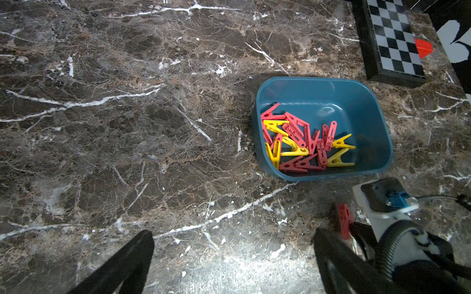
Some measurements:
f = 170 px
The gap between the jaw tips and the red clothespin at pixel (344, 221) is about 11.5 in.
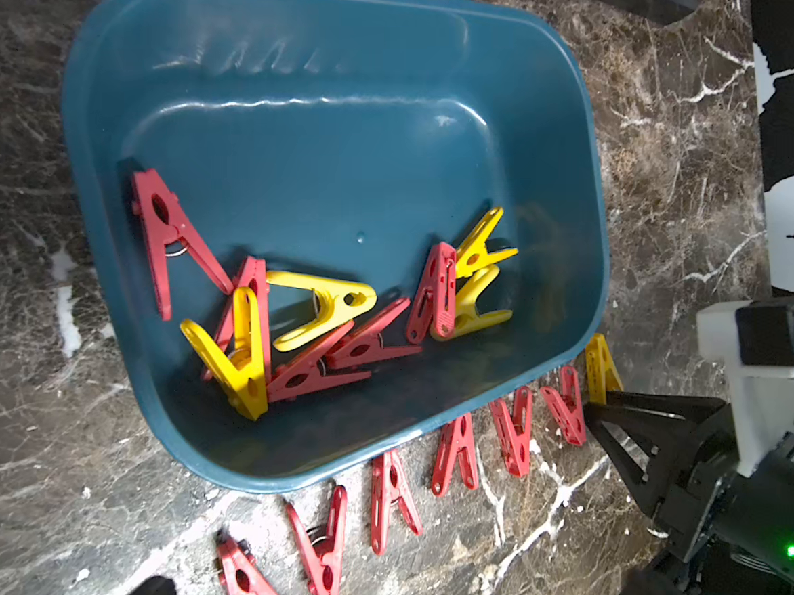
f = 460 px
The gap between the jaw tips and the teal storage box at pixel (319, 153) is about 7.7 in.
